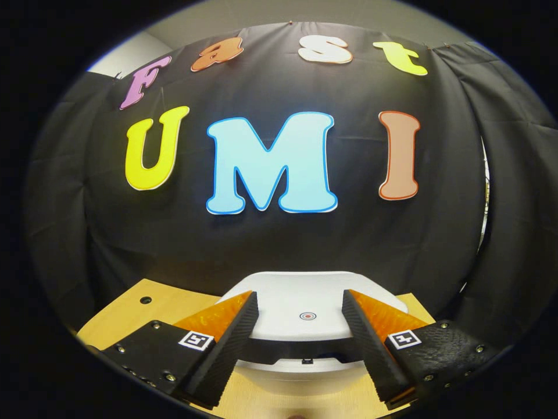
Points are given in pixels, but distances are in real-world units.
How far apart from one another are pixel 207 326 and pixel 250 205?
1.290 ft

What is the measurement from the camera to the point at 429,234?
1.510 ft

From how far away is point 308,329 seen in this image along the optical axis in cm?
12.1

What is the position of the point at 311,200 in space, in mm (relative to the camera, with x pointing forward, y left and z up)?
(434, -77, 25)

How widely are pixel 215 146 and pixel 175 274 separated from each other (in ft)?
1.678

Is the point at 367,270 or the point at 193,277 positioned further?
the point at 193,277

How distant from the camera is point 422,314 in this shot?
1.137 feet

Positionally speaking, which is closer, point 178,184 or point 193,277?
point 178,184

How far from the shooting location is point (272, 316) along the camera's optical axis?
0.144 meters

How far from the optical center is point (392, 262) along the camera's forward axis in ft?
1.640

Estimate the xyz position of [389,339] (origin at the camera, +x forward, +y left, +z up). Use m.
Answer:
(0.055, -0.050, -0.071)

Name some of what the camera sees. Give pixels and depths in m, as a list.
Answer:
- bin lid [304, 302]: 0.174 m

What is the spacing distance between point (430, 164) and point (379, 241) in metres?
0.328

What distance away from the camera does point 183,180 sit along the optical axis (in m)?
0.481

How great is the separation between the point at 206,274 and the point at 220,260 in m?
0.094

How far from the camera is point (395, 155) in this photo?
0.411 metres

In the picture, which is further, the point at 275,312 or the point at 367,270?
the point at 367,270

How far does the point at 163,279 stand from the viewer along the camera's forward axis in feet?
1.871
